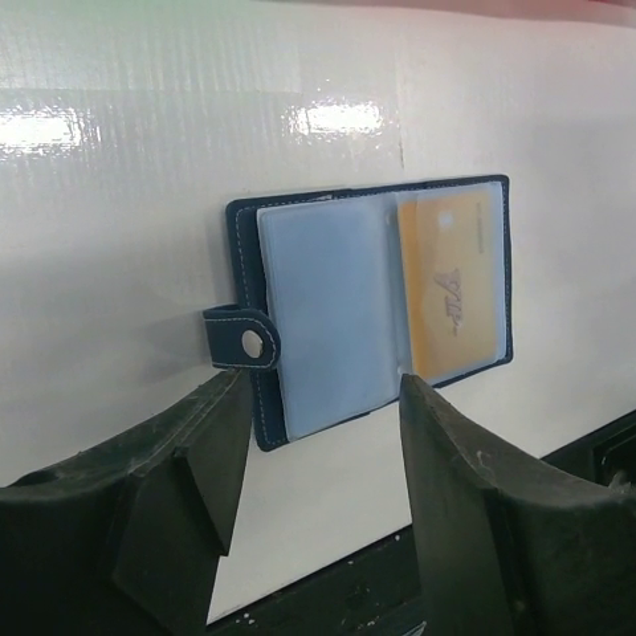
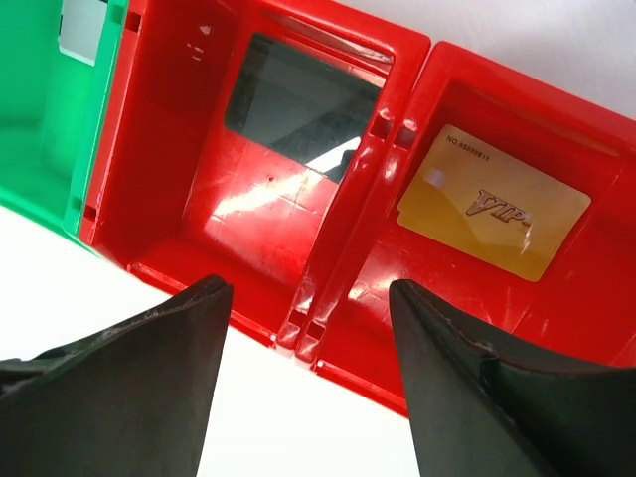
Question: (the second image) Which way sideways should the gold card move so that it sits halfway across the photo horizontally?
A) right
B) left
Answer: B)

